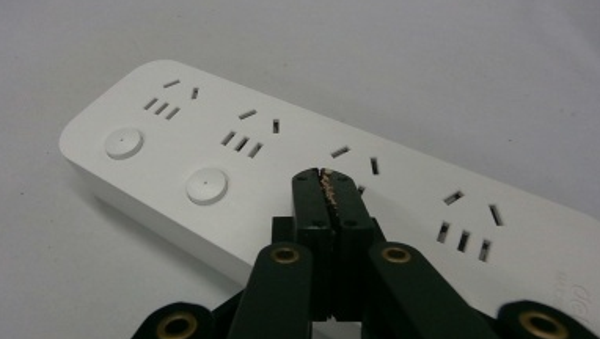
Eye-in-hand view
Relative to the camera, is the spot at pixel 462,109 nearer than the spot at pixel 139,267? no
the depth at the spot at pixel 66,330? 122mm
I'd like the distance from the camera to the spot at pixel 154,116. 141mm
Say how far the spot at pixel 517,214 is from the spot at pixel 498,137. 71mm
